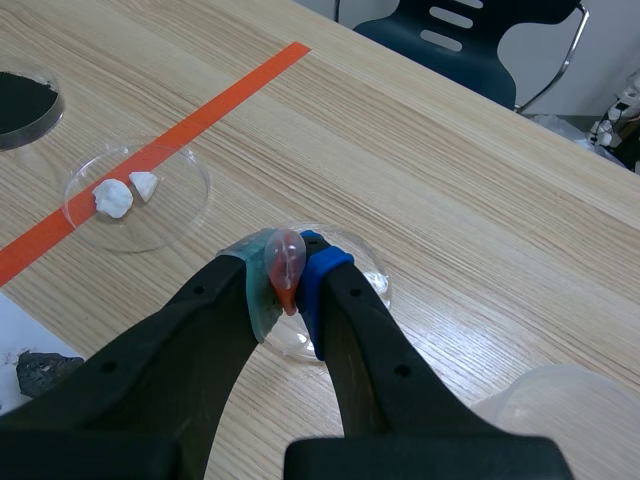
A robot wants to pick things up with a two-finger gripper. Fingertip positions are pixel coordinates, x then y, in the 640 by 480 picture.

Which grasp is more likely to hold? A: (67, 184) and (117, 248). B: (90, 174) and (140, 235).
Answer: B

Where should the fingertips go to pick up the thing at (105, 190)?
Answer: [[101, 169], [131, 243]]

